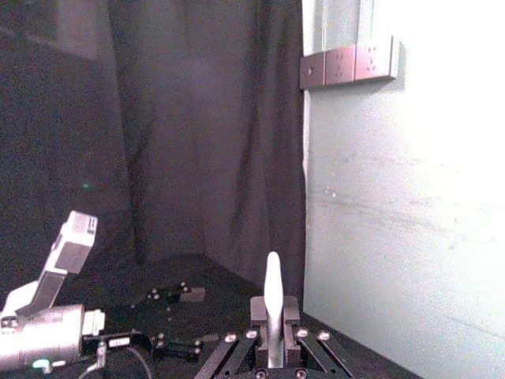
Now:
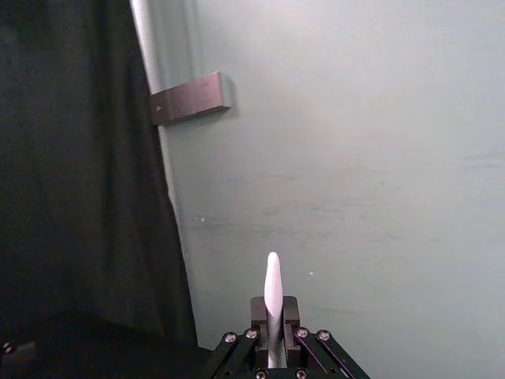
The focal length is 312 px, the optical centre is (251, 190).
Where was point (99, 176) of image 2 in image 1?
[242, 134]
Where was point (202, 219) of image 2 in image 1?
[333, 194]
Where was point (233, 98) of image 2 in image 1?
[400, 68]
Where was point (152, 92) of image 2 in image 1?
[306, 53]
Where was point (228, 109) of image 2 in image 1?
[392, 80]
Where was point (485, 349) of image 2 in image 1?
out of view
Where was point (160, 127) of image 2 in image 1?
[306, 91]
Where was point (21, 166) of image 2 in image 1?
[181, 116]
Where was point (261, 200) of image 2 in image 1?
[410, 188]
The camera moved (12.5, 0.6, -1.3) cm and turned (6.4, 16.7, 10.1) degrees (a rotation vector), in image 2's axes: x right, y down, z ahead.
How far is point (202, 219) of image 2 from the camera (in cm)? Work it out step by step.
Same point in image 1: (333, 194)
Lens distortion: small
Without the rotation = (333, 194) rotated by (-6.4, -16.7, -10.1) degrees = (243, 222)
Parallax in x = 243 − 202 = 41 px
Pixels from centre = 243 − 251 = -8 px
Depth = (focal length × move right − pixels from centre × move ahead) / parallax = (312 × 12.5 − (-8) × (-1.3)) / 41 = (3900 − 10.4) / 41 = 3889.6 / 41 = 94.9 cm
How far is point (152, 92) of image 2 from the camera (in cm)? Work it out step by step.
Same point in image 1: (306, 53)
Lens distortion: small
Without the rotation = (306, 53) rotated by (-6.4, -16.7, -10.1) degrees = (193, 93)
Parallax in x = 193 − 152 = 41 px
Pixels from centre = 193 − 251 = -58 px
Depth = (focal length × move right − pixels from centre × move ahead) / parallax = (312 × 12.5 − (-58) × (-1.3)) / 41 = (3900 − 75.4) / 41 = 3824.6 / 41 = 93.3 cm
